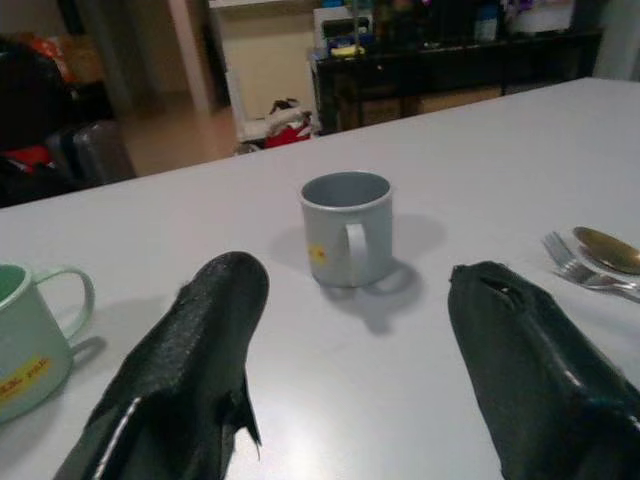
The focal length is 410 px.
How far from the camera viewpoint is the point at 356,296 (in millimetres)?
340

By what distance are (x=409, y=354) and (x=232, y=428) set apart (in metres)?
0.23

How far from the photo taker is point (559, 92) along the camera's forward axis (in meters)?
0.92

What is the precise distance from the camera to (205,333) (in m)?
0.07

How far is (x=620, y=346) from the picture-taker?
275 millimetres

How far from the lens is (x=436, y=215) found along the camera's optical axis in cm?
44.8

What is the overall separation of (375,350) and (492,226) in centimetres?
21.2

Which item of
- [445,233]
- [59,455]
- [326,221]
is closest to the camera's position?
[59,455]

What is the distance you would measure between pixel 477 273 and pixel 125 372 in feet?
0.23

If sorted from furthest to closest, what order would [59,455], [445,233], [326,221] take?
1. [445,233]
2. [326,221]
3. [59,455]

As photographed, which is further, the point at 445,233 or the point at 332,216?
the point at 445,233

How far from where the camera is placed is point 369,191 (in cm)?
36.1

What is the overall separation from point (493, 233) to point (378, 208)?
0.16m

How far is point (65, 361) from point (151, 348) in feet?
0.91

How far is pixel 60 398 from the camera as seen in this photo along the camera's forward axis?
10.76 inches

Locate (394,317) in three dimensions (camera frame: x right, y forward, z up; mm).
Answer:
(56, 316, -58)

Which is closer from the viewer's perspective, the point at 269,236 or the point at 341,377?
the point at 341,377

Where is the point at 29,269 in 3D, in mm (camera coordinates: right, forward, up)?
(-196, 271, -18)

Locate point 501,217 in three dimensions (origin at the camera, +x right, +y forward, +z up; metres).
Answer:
(0.191, 0.434, 0.027)

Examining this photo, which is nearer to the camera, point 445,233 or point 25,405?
point 25,405

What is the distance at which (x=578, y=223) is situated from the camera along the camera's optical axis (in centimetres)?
41.3

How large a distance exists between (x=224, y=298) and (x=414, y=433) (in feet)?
0.64

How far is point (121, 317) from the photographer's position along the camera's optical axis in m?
0.34
